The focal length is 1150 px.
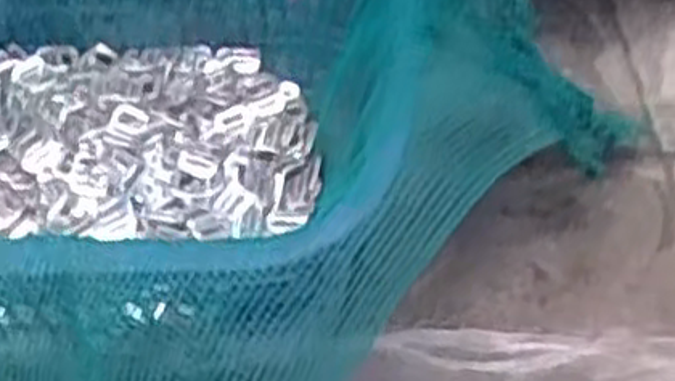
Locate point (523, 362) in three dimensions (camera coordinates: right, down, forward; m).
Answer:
(0.098, 0.091, 0.607)

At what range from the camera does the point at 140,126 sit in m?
0.74

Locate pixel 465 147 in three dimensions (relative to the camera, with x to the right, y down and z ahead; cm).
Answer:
(6.6, -2.3, 59.6)

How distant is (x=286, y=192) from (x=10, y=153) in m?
0.20

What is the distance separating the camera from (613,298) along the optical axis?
2.255ft

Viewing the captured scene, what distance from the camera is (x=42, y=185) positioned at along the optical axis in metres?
0.73

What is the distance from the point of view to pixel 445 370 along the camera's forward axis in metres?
0.61

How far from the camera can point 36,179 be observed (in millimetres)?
737

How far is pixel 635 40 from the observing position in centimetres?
83.3

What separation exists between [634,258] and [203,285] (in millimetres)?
310

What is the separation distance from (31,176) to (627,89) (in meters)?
0.42

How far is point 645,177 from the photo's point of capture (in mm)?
753

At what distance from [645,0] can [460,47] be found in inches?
13.21

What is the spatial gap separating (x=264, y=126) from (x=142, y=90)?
0.325 ft

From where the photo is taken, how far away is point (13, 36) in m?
0.81

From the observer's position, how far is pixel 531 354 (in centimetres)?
61.2

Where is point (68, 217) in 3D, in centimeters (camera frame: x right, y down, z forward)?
(-16.6, 1.7, 70.3)
